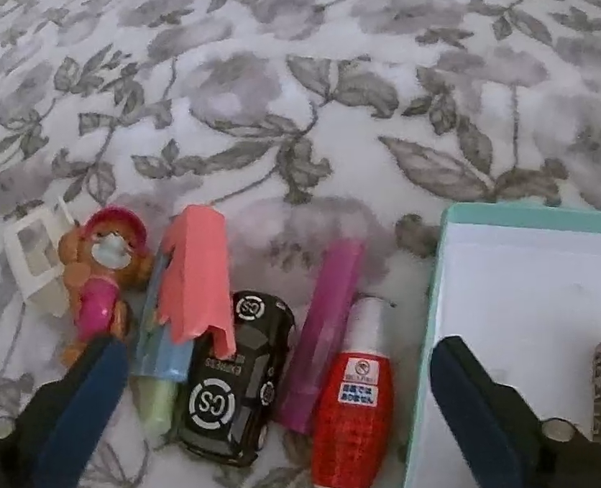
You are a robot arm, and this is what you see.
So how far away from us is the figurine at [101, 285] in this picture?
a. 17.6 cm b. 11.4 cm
a. 17.6 cm
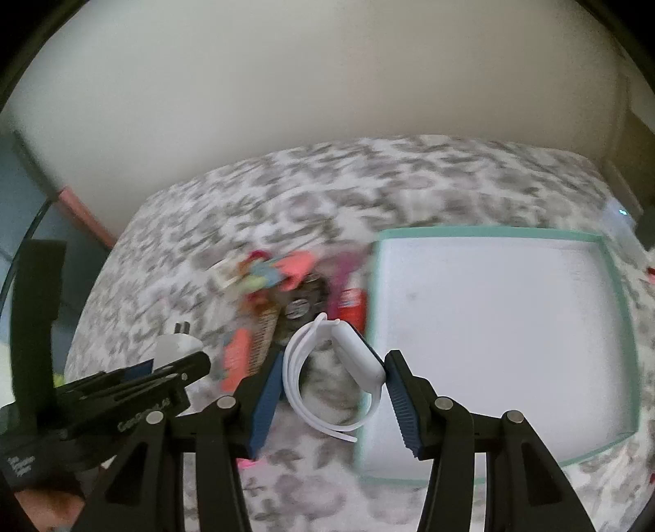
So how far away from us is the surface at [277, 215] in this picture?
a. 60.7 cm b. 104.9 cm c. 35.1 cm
c. 35.1 cm
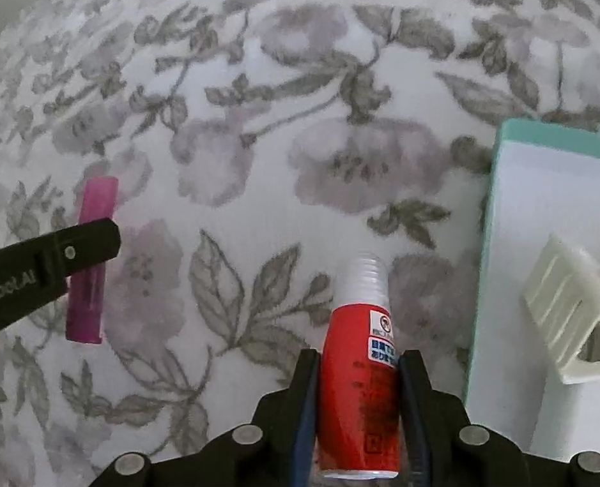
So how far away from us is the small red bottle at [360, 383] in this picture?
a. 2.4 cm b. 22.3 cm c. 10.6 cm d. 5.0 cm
c. 10.6 cm
